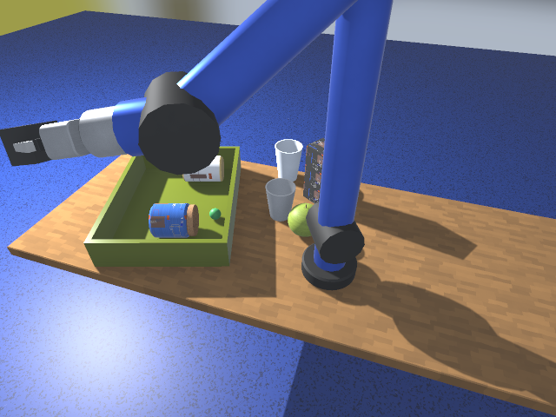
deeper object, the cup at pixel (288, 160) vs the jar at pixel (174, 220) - the cup
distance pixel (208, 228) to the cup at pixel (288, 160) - 29.1 cm
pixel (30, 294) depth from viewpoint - 155.8 cm
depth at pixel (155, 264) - 80.3 cm
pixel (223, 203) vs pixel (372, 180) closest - pixel (223, 203)
